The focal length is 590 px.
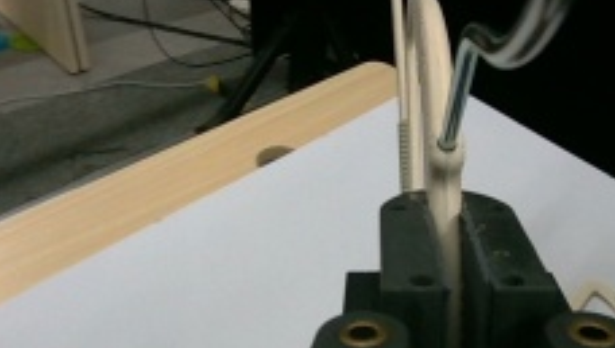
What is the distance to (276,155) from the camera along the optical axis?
63.2cm

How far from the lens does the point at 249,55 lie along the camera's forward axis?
2036 mm

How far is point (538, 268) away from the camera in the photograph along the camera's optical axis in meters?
0.079

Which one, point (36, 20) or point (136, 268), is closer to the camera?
point (136, 268)

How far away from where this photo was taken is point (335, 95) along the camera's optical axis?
0.724 meters

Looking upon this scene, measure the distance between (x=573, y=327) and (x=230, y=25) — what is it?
2.190m

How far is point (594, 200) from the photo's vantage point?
0.572 m

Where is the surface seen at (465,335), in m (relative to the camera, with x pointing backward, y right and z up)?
(-0.089, 0.025, -0.026)

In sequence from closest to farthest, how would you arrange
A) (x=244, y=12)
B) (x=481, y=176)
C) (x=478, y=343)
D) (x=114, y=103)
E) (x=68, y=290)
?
(x=478, y=343) < (x=68, y=290) < (x=481, y=176) < (x=114, y=103) < (x=244, y=12)

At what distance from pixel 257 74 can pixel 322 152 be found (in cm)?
108.6

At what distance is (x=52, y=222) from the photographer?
541 mm

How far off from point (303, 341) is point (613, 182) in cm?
39.0

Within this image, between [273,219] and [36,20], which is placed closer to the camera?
[273,219]

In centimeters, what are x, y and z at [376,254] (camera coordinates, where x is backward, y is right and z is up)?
(-50.2, 6.0, -7.0)

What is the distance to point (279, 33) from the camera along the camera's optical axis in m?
1.647

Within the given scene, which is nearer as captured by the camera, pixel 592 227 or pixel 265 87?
pixel 592 227

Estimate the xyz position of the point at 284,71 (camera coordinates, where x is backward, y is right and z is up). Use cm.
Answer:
(-192.9, -6.6, 32.7)

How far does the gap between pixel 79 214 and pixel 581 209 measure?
1.563ft

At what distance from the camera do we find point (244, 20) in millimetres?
2177

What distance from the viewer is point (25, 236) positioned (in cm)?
52.7

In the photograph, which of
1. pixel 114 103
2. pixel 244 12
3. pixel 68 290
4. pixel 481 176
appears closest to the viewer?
pixel 68 290

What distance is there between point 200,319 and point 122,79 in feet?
5.106

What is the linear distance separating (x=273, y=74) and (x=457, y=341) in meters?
1.881
